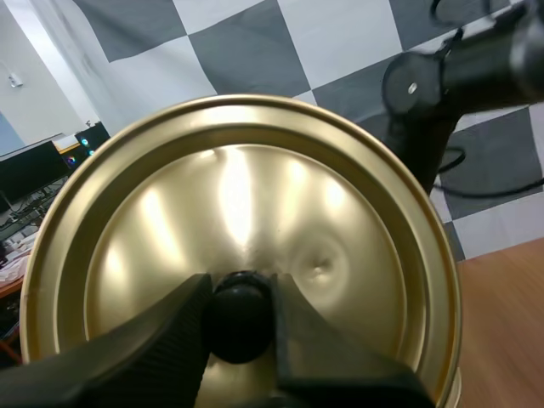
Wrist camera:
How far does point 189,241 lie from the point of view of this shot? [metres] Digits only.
0.147
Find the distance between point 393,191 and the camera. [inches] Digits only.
5.6
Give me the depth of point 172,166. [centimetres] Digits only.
15.2
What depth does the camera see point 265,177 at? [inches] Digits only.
5.9
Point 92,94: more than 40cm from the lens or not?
yes
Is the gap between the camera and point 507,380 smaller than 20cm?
no
